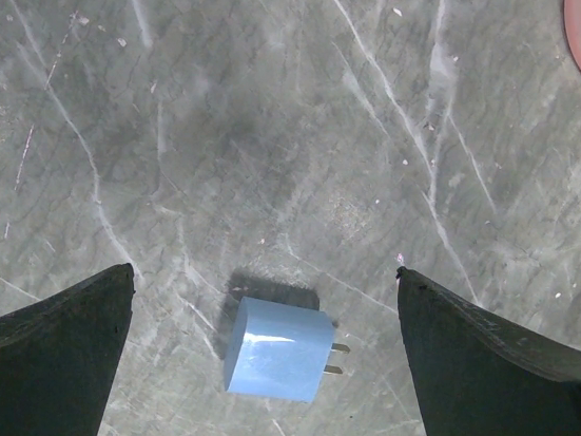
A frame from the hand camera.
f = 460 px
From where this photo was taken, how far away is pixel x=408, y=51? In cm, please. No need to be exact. That's 21 cm.
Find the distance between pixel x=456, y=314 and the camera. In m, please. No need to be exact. Around 0.10 m.
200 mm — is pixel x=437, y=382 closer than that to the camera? Yes.
